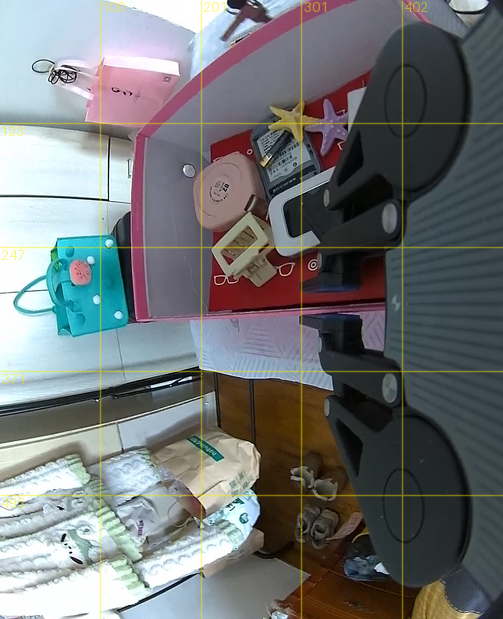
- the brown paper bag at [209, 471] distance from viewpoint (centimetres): 86.6
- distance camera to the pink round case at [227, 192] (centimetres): 25.6
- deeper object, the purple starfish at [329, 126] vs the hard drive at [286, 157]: hard drive
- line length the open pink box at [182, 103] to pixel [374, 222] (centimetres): 24.3
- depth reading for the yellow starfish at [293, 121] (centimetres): 21.7
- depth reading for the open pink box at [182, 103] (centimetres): 21.7
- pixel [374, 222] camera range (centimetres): 6.3
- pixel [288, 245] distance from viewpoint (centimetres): 22.0
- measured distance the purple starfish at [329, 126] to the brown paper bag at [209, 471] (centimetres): 98.9
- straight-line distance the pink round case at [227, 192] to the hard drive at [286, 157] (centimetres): 6.5
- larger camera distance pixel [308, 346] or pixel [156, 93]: pixel [156, 93]
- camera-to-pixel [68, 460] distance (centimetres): 72.9
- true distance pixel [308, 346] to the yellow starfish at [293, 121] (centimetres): 20.5
